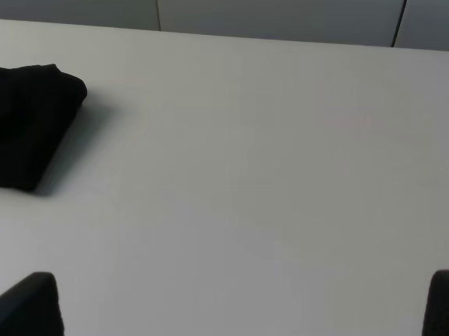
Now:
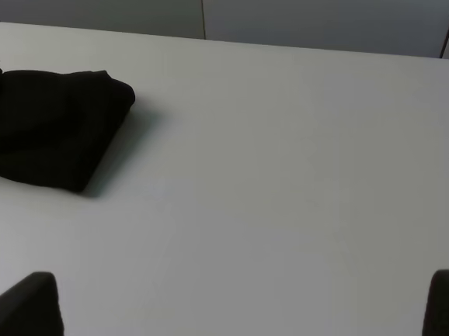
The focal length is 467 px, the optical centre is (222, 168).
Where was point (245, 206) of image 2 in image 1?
[204, 199]
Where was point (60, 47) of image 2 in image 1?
[6, 41]
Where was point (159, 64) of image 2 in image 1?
[112, 56]
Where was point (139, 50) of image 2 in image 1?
[91, 42]
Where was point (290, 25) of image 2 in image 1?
[245, 17]
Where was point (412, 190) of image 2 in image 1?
[366, 177]
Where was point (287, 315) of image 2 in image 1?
[247, 306]
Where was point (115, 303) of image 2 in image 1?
[70, 305]
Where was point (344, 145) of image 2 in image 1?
[300, 135]
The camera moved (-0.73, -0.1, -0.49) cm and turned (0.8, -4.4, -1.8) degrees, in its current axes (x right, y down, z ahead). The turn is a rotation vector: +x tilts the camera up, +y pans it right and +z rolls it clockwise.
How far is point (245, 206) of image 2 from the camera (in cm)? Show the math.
Match in image 1: (204, 199)
Lens distortion: small
With the camera's turn undone = (204, 199) rotated by (-0.8, 4.4, 1.8) degrees = (239, 206)
Parallax in x = 239 - 245 = -6 px, too small to triangulate
Depth ≈ 46.9 cm
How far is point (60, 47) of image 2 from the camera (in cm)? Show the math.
Match in image 1: (6, 41)
Lens distortion: small
With the camera's turn undone = (6, 41) rotated by (-0.8, 4.4, 1.8) degrees = (53, 46)
Parallax in x = 53 - 60 = -7 px, too small to triangulate
Depth ≈ 69.6 cm
